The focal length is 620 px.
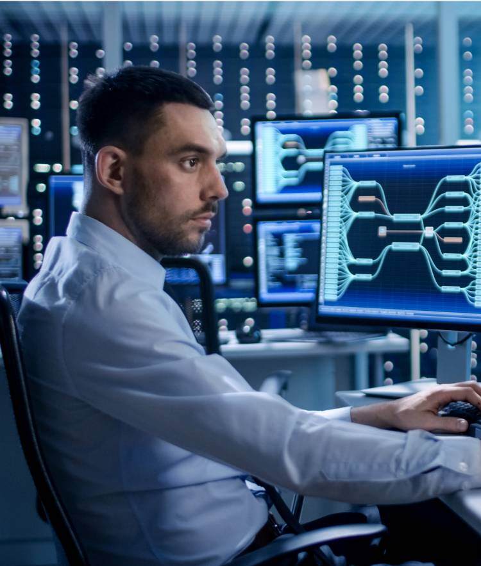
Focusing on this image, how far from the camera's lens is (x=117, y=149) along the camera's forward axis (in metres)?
0.96

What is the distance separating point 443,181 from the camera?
1332 millimetres

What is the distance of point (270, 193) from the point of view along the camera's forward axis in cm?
212

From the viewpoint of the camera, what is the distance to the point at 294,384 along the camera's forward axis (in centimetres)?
232

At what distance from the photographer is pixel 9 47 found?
575 centimetres

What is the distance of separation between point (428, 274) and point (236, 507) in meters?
0.69

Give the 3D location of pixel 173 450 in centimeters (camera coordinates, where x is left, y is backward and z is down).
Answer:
(9, -87, 23)

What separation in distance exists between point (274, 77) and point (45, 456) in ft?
18.3

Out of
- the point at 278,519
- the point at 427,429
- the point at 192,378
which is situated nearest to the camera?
the point at 192,378

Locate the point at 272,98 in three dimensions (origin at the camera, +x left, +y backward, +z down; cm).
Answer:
(-30, -584, -173)

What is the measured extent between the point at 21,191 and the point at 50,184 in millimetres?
377

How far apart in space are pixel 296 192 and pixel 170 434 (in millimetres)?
1465

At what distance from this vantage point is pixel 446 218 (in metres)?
1.33

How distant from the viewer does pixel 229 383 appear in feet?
2.58

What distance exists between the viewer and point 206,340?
155 cm

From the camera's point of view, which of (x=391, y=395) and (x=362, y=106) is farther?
(x=362, y=106)

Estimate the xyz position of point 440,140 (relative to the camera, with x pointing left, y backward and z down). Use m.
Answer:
(-1.08, -3.37, -0.77)

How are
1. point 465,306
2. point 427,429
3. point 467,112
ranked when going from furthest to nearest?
point 467,112, point 465,306, point 427,429

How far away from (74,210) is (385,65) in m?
4.59

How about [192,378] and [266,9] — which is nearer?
[192,378]

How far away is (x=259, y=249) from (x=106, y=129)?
1097 millimetres

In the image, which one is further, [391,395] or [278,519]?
[278,519]

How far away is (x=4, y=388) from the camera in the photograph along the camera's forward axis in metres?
2.16
